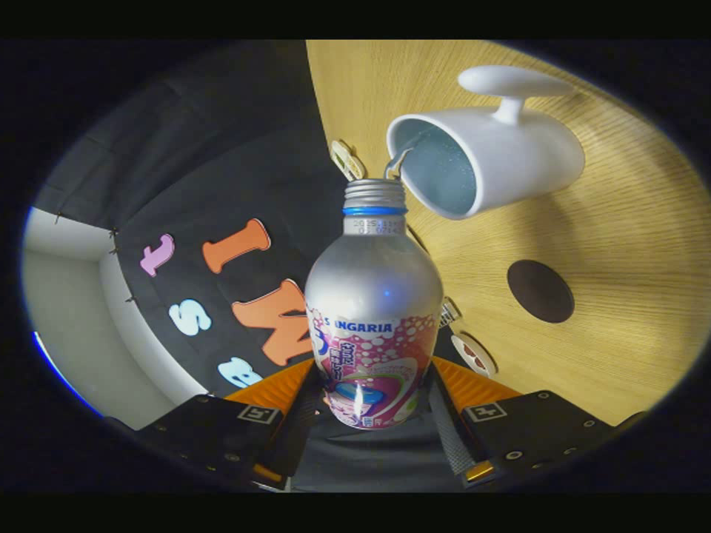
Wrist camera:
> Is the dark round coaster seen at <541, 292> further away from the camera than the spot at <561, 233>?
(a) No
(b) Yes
(b) Yes
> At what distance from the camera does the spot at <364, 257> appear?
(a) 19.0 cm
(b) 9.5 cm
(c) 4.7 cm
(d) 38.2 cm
(b) 9.5 cm
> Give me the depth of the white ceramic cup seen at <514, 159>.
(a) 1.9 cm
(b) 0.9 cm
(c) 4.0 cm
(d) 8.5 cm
(d) 8.5 cm
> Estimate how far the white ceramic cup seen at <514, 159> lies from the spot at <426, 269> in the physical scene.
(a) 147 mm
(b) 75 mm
(b) 75 mm
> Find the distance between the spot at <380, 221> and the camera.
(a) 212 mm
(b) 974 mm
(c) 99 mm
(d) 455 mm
(c) 99 mm
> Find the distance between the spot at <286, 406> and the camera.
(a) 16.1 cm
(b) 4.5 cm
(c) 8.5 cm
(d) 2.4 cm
(c) 8.5 cm
